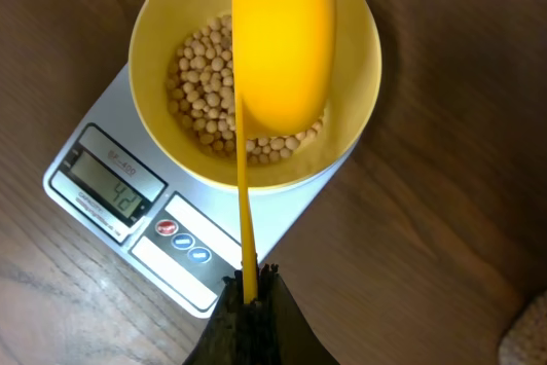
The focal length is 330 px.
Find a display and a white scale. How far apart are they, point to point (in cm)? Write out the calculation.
Display: at (109, 186), depth ≈ 22.4 cm
White scale: at (163, 217), depth ≈ 22.2 cm
Difference in the image plane ≈ 4.2 cm
Depth difference = 22.4 - 22.2 = 0.2 cm
Distance = sqrt(difference in the image plane^2 + depth difference^2) = sqrt(4.2^2 + 0.2^2) = 4.2 cm
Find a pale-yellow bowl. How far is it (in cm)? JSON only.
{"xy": [171, 19], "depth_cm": 17.2}
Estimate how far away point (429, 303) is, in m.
0.240
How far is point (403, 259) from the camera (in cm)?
24.0
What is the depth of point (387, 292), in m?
0.240
